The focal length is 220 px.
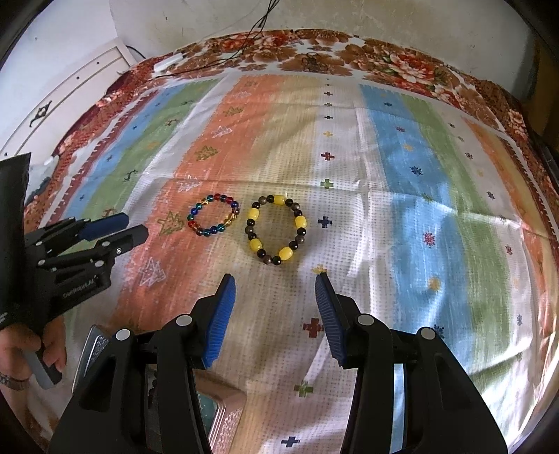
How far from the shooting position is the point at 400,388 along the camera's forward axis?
0.433 feet

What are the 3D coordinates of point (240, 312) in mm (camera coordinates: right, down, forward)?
(-37, 82, 197)

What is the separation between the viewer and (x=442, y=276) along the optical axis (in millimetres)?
196

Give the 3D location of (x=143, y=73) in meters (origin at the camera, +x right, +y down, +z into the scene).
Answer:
(-0.605, -0.699, 0.628)

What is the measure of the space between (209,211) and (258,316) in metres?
0.144

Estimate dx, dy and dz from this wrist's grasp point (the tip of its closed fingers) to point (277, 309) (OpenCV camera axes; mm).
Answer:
(-2, 41, 68)

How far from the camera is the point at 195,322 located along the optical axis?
0.245 feet

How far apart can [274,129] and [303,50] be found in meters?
0.525

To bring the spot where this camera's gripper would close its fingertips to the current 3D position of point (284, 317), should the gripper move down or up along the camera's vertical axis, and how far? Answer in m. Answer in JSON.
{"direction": "down", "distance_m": 0.047}

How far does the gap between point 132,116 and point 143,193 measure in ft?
1.249

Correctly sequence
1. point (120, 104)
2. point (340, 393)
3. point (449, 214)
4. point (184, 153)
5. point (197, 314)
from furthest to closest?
point (120, 104) → point (184, 153) → point (449, 214) → point (340, 393) → point (197, 314)

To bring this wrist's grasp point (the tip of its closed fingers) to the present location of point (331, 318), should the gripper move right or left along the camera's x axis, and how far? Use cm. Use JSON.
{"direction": "right", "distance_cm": 2.1}

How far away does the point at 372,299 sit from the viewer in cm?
19.1

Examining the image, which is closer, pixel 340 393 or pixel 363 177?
pixel 340 393

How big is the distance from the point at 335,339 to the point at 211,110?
472mm

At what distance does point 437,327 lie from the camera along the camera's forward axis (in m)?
0.167

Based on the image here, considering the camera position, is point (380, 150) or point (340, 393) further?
point (380, 150)

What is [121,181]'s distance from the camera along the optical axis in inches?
12.16

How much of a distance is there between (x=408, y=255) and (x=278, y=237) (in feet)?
0.500

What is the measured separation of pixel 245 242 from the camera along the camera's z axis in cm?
23.9

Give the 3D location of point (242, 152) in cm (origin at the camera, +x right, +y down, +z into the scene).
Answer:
(-5.6, -11.8, 31.5)

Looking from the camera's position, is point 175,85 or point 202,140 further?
point 175,85

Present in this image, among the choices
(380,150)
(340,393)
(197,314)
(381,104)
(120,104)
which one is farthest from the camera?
(120,104)

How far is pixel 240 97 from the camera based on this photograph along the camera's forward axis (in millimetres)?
415

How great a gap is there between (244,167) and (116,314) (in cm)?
26.4

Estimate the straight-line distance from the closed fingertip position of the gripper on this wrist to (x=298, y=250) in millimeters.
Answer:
100

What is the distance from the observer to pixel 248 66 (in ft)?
1.773
